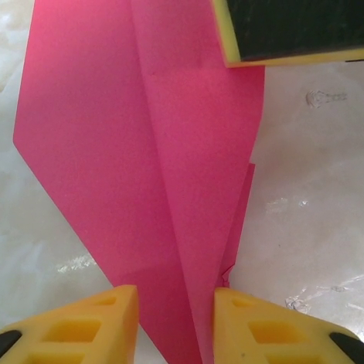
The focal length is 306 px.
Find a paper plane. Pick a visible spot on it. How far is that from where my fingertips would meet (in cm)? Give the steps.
Where the fingertips would meet: at (175, 299), depth ≈ 9.4 cm
Paper plane: at (155, 178), depth ≈ 11.5 cm
Ahead = object depth - fingertip depth = 11.5 - 9.4 = 2.1 cm
Right of the fingertips ≈ -0.7 cm
Down from the fingertips ≈ -3.8 cm
Total distance = √(ahead² + right² + down²) = √(2.1² + (-0.7)² + (-3.8)²) = 4.4 cm
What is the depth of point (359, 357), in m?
0.055
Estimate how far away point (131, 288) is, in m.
0.085
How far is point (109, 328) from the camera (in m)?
0.064
